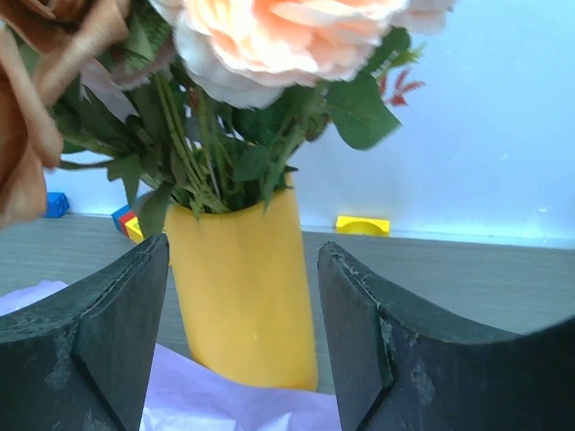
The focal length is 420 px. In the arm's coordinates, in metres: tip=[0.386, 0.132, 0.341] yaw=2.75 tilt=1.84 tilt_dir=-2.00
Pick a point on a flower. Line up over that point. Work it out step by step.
Flower: at (279, 26)
Where the gripper would land: (240, 249)
Offset right in the picture ≈ 0.020 m
Offset up in the picture ≈ 0.004 m
Picture right, in the arm's axes = (cos(yaw), sin(yaw)) = (cos(2.75), sin(2.75)) = (-0.924, 0.382)
Picture up, in the arm's axes = (-sin(yaw), cos(yaw)) = (-0.382, -0.924)
Move = offset right × picture right + offset up × picture up = 0.020 × (-0.924, 0.382) + 0.004 × (-0.382, -0.924) = (-0.020, 0.004) m
Target = tip + move = (0.386, 0.132) + (-0.020, 0.004) = (0.366, 0.136) m
Length of the move = √((-0.020)² + 0.004²) = 0.02040 m
Lined up already (within 0.02 m)? 0.02040 ≥ 0.02, so no
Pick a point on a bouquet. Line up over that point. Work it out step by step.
Bouquet: at (245, 54)
Where the gripper would land: (240, 249)
Offset right in the picture ≈ 0.010 m
Offset up in the picture ≈ -0.007 m (as if seen from straight overhead; perspective puts the point's pixel above the landing spot)
Picture right, in the arm's axes = (cos(yaw), sin(yaw)) = (cos(2.75), sin(2.75)) = (-0.924, 0.382)
Picture up, in the arm's axes = (-sin(yaw), cos(yaw)) = (-0.382, -0.924)
Move = offset right × picture right + offset up × picture up = 0.010 × (-0.924, 0.382) + (-0.007) × (-0.382, -0.924) = (-0.007, 0.010) m
Target = tip + move = (0.386, 0.132) + (-0.007, 0.010) = (0.379, 0.142) m
Length of the move = √((-0.007)² + 0.010²) = 0.012 m
Lined up already (within 0.02 m)? 0.012 < 0.02, so yes
